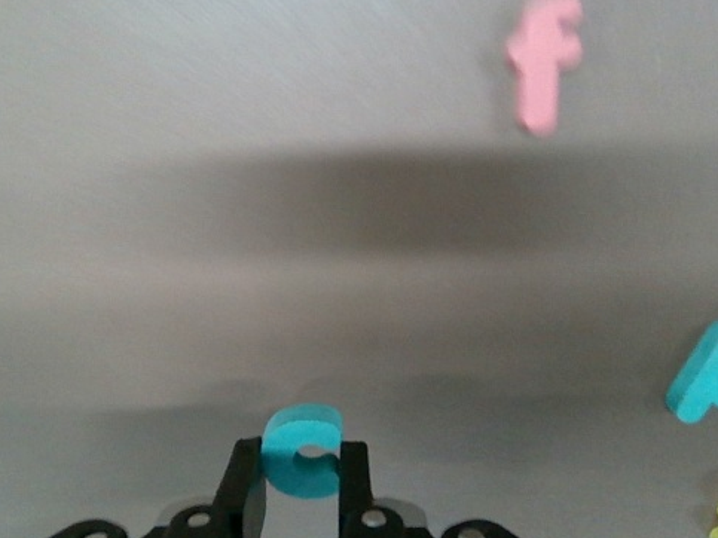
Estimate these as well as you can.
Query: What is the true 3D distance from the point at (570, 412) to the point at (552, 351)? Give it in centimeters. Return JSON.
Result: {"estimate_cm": 2.2}
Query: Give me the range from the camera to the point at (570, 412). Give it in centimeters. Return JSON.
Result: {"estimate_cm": 18.1}
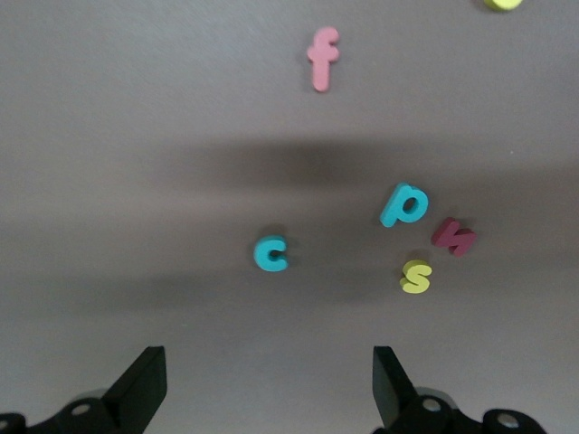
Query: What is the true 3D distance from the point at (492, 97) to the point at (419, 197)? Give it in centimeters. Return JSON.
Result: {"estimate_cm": 7.6}
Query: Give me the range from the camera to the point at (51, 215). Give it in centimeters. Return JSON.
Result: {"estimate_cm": 22.5}
